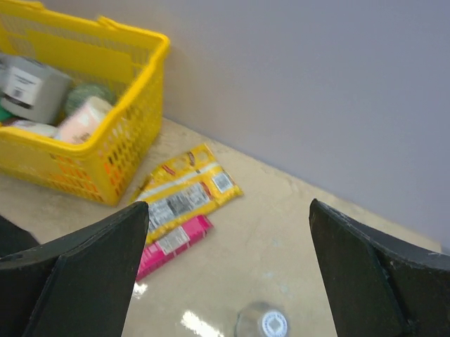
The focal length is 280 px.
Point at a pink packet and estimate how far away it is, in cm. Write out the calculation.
Position in the image: (157, 254)
Edges: (164, 236), (176, 255)
Apparent size = √((176 − 164)² + (255 − 236)²) = 22 px
Real size ≈ 4.3 cm
Depth = focal length × real size / apparent size = 280 × 4.3 / 22 = 54.7 cm
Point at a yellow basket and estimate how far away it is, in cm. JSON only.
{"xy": [119, 56], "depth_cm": 59.7}
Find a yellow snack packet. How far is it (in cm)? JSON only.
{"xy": [190, 185], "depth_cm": 60.6}
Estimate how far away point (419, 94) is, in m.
0.415
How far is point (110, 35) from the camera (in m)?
0.565
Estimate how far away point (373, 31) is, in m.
0.386
